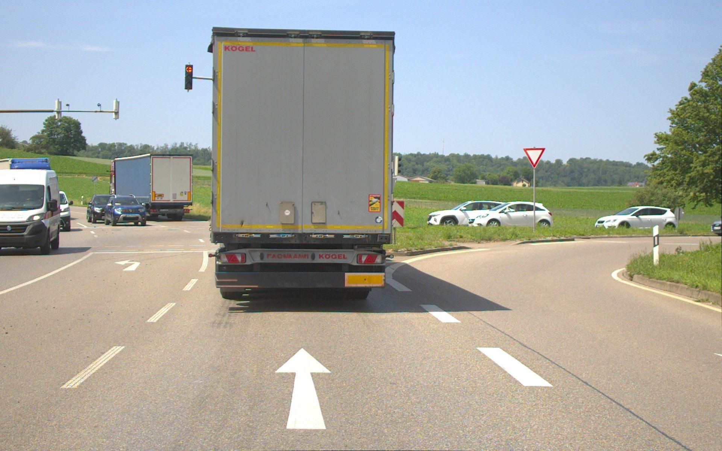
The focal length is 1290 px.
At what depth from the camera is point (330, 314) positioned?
18.0 m

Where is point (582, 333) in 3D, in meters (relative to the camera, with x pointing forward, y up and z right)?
(15.81, -1.37, 2.74)

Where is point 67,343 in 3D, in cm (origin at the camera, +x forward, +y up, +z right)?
(1391, -132, -314)

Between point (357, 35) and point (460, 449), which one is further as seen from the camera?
point (357, 35)

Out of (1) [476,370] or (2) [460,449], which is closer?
(2) [460,449]

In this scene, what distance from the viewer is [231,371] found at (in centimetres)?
1197

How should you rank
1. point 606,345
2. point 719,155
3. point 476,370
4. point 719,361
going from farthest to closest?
1. point 719,155
2. point 606,345
3. point 719,361
4. point 476,370

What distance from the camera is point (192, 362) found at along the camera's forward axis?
12.4m

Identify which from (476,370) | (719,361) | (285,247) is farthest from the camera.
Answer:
(285,247)

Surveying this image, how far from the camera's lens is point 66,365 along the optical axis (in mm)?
12041

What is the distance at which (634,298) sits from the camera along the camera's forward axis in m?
21.4

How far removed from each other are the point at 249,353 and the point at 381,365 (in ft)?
5.28

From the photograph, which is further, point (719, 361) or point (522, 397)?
point (719, 361)

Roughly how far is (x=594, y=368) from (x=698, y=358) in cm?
168

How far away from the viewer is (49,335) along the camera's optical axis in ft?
48.6

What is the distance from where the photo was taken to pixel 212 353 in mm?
13292

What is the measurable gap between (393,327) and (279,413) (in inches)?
277

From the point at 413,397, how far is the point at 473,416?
0.93m

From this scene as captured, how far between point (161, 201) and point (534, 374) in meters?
66.4

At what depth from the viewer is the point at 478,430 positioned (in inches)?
349

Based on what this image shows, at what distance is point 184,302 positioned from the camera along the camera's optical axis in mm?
19603

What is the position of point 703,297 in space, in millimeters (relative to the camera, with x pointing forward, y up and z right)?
(21633, -1279, 5788)

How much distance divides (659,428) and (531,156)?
38502 millimetres
